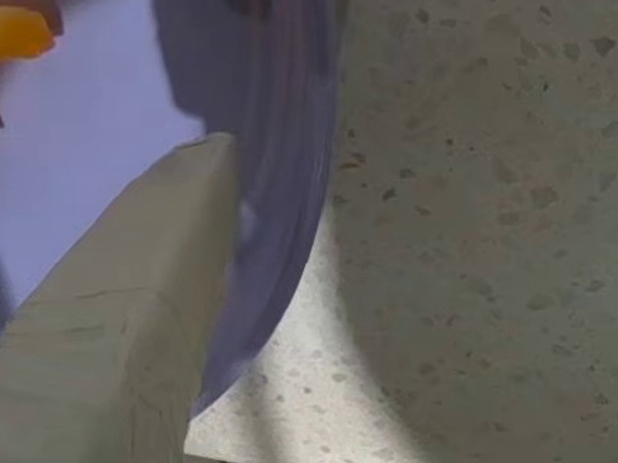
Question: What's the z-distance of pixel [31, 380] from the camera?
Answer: ~88 millimetres.

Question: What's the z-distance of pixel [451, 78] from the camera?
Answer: ~149 millimetres.

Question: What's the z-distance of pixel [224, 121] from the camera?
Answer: ~166 millimetres.

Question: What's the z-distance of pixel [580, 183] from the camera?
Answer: ~150 millimetres.

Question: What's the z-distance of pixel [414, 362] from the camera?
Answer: ~184 millimetres.

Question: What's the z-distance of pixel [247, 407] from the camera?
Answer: ~208 millimetres.

